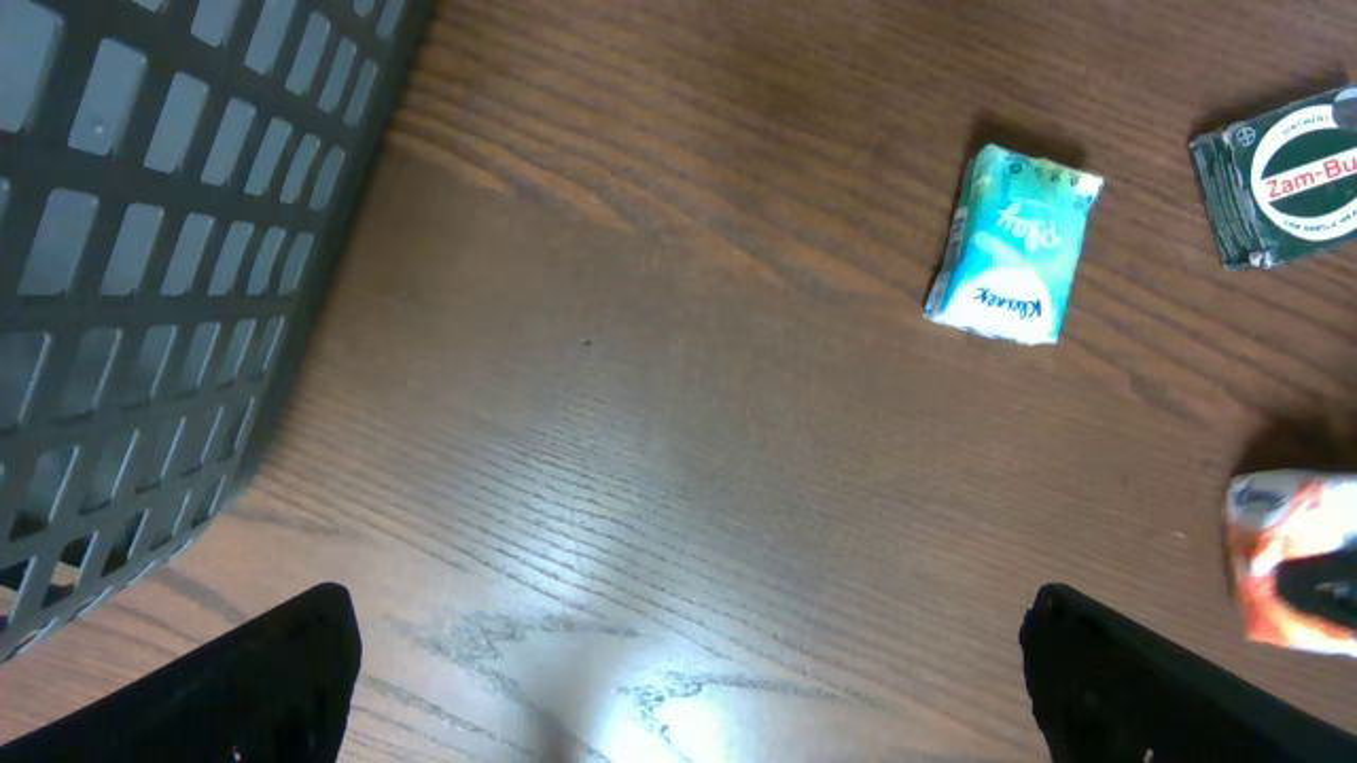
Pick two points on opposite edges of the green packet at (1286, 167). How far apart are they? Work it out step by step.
True span ≈ 6.2 cm
Opposite edges: (1269, 112), (1313, 254)
Span in pixels = √((1313 − 1269)² + (254 − 112)²) = 149 px
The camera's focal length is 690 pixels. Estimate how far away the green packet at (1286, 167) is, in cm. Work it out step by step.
Distance from the camera = focal length × true span ÷ span in pixels = 690 × 6.2 ÷ 149 = 28.7 cm
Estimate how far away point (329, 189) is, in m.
0.277
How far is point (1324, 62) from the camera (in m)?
0.305
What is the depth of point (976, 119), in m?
0.312
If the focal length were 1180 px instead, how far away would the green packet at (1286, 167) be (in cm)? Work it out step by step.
Distance from the camera = focal length × true span ÷ span in pixels = 1180 × 6.2 ÷ 149 = 49.1 cm
